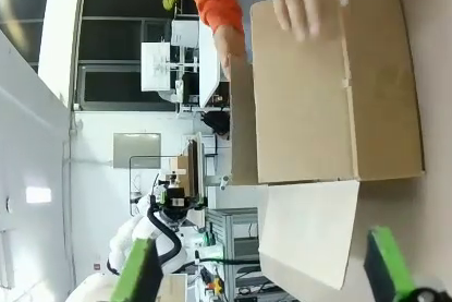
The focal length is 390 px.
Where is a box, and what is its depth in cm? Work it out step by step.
Pixel: (325, 112)
Opposite edges: (314, 39), (337, 288)
Size in pixels = √((337 − 314)² + (288 − 39)²) = 250 px
Physical size ≈ 30.9 cm
Distance from the camera = focal length × physical size ÷ size in pixels = 390 × 30.9 ÷ 250 = 48.2 cm
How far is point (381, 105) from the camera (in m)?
0.456
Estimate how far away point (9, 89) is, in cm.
316.9
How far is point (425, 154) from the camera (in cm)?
46.4
